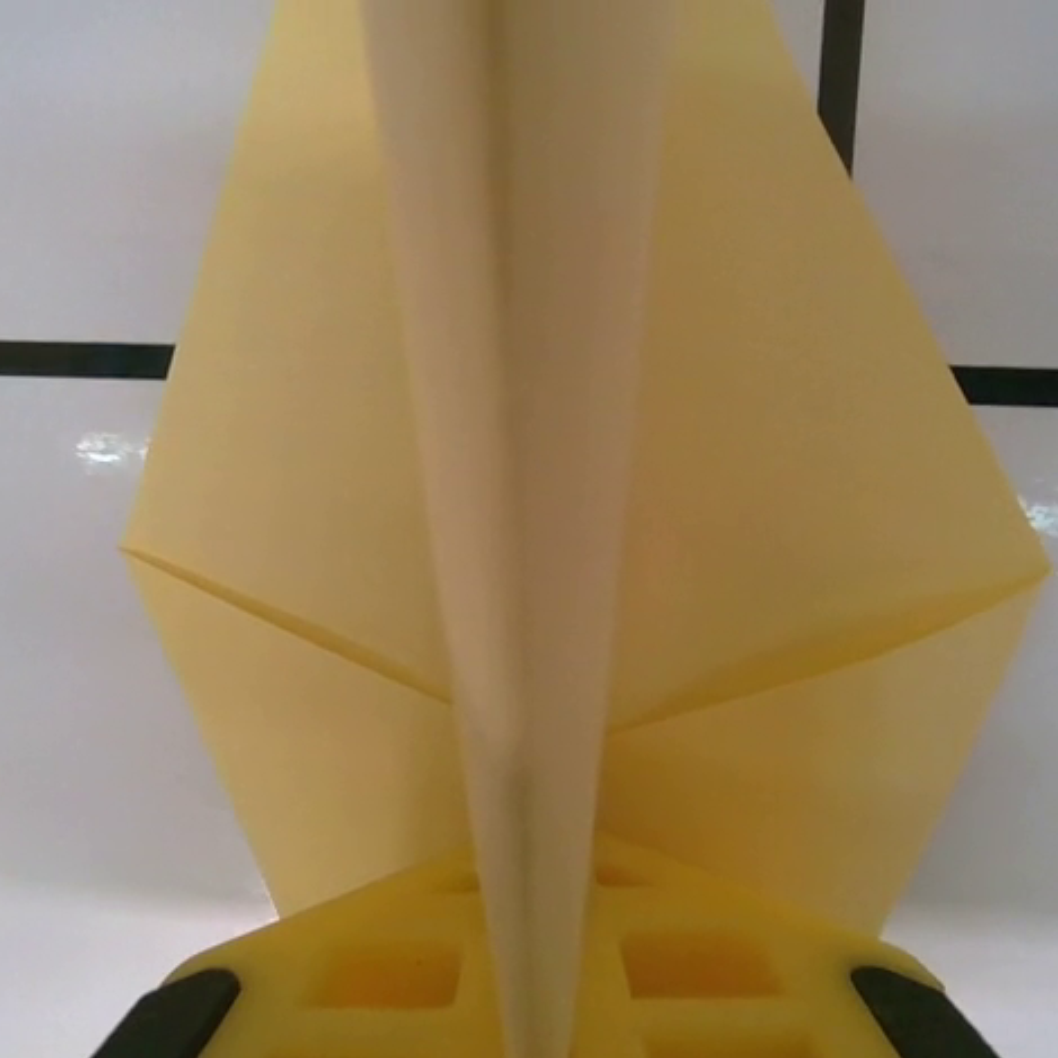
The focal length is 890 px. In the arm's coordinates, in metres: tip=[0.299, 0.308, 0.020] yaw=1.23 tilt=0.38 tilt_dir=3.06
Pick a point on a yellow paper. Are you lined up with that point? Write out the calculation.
Yellow paper: at (793, 451)
Going straight down, the gripper lands at: (549, 838)
Error right in the image ≈ 0.025 m
Error up in the image ≈ 0.044 m
Image right, in the arm's axes = (cos(yaw), sin(yaw)) = (cos(1.23), sin(1.23)) = (0.334, 0.942)
Image up, in the arm's axes = (-sin(yaw), cos(yaw)) = (-0.942, 0.334)
Move = error right * image right + error up * image up = 0.025 * (0.334, 0.942) + 0.044 * (-0.942, 0.334) = (-0.033, 0.038) m
Goal = tip + move = (0.299, 0.308) + (-0.033, 0.038) = (0.266, 0.346) m
Length of the move = sqrt((-0.033)^2 + 0.038^2) = 0.050 m
Lined up (within 0.02 m)? 0.050 >= 0.02, so no
